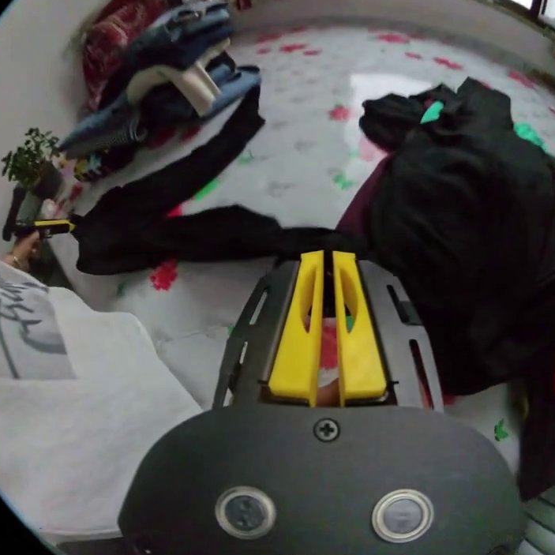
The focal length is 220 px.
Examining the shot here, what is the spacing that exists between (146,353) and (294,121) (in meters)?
0.714

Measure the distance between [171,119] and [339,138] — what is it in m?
0.682

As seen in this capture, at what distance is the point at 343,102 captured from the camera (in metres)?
0.540

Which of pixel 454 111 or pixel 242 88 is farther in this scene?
pixel 242 88

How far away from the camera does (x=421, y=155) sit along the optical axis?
325 millimetres

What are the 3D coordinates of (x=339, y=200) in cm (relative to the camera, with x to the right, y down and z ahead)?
(12.6, -15.9, 42.8)

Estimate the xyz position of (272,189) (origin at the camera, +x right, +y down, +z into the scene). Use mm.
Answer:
(-15, -200, 479)

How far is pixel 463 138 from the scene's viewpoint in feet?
0.910

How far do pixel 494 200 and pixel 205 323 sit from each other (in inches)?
21.80

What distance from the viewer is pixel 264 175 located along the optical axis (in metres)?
0.500

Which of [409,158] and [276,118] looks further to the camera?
[276,118]

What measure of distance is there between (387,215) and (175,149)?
2.426ft

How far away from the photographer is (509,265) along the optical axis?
0.193m

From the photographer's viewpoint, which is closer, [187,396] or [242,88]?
[187,396]

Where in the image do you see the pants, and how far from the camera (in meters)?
(175, 227), 0.478 meters

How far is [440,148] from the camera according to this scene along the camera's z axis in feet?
1.017

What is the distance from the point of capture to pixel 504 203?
20.4cm

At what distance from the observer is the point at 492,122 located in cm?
27.8
